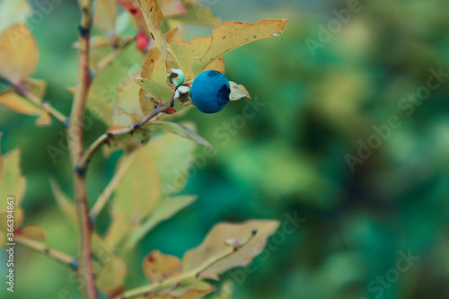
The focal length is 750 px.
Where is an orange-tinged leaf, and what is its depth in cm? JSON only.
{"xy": [236, 39], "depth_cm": 16.0}
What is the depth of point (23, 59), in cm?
22.1
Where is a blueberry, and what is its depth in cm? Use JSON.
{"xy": [210, 92], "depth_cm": 15.7}
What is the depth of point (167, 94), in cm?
16.5
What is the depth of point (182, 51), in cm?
16.4
